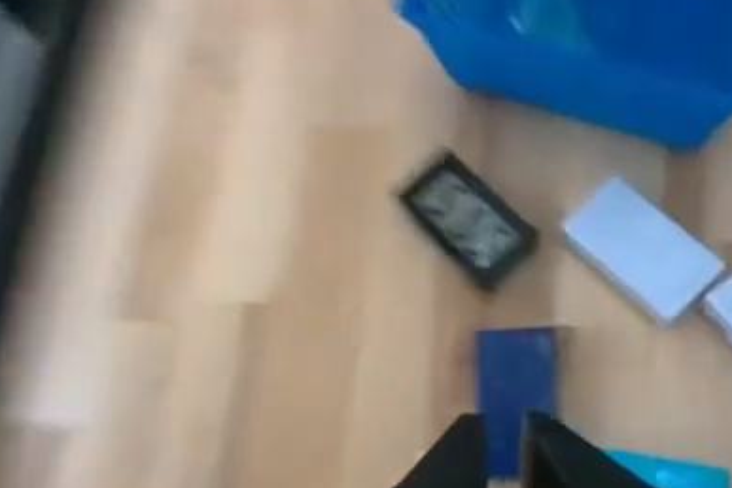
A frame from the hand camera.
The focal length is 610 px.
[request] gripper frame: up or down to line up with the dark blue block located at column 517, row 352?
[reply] down
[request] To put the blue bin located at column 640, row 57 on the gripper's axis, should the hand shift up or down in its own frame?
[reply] up
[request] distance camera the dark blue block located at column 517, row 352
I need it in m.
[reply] 0.253
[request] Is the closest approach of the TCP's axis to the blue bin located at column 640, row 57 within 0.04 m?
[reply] No.
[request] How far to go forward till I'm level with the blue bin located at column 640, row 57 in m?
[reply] 0.165
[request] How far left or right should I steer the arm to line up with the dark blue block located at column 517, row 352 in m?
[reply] 0.017 to the right
